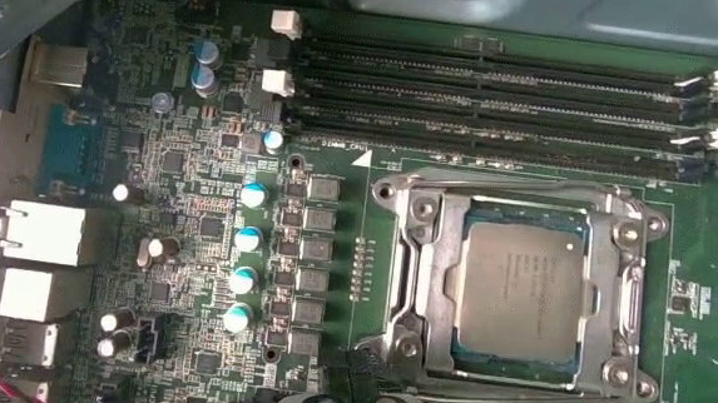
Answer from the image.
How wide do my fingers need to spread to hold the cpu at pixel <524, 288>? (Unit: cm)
Something like 4.2 centimeters.
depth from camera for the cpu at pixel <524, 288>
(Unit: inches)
The camera is 6.4 inches from the cpu at pixel <524, 288>.
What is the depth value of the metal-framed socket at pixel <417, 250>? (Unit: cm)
16.8 centimeters from the camera.
